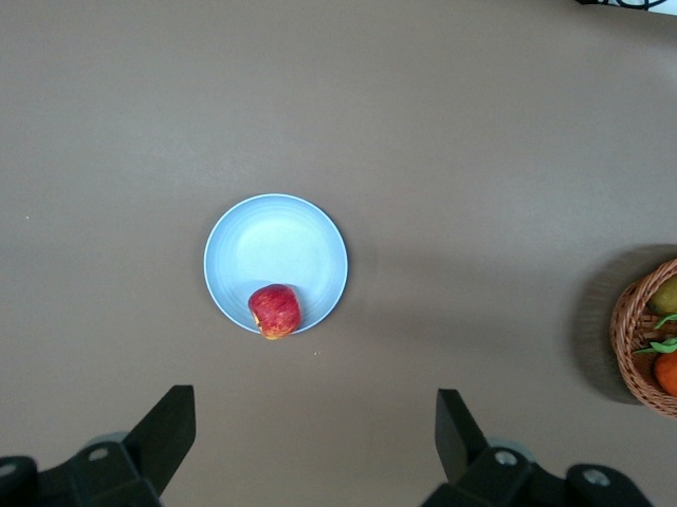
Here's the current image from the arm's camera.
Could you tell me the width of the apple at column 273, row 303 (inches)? 2.4
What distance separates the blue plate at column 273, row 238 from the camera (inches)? 23.0
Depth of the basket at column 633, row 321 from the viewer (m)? 0.550
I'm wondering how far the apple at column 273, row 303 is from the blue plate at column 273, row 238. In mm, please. 103
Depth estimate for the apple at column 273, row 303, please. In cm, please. 53.2
